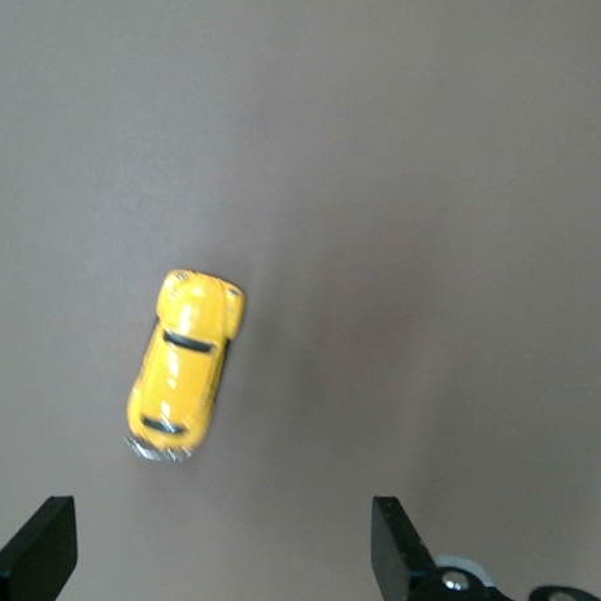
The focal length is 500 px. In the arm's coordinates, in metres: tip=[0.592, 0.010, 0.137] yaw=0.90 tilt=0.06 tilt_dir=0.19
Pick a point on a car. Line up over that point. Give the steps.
Car: pixel (182, 367)
Going straight down, the gripper lands at: (229, 387)
Gap right in the picture: about -0.026 m
Gap up in the picture: about 0.020 m
Picture right, in the arm's axes = (cos(yaw), sin(yaw)) = (cos(0.90), sin(0.90)) = (0.622, 0.783)
Picture up, in the arm's axes = (-sin(yaw), cos(yaw)) = (-0.783, 0.622)
Move = gap right * picture right + gap up * picture up = -0.026 * (0.622, 0.783) + 0.020 * (-0.783, 0.622) = (-0.032, -0.008) m
Target = tip + move = (0.592, 0.010) + (-0.032, -0.008) = (0.560, 0.002) m
Distance to move = sqrt((-0.032)^2 + (-0.008)^2) = 0.033 m
Lined up before the move (within 0.02 m)? 0.033 >= 0.02, so no
